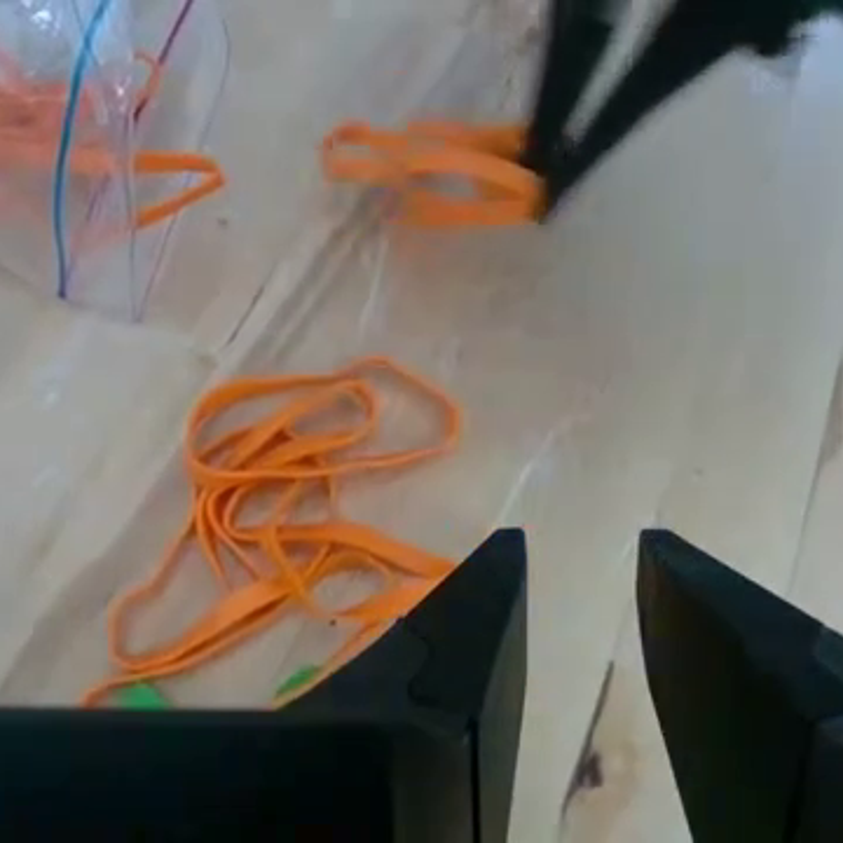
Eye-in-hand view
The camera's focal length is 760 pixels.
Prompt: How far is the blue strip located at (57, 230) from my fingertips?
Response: 18.8cm

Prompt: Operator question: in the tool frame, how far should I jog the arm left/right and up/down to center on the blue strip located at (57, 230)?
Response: 13.5cm to the left, then 3.5cm up

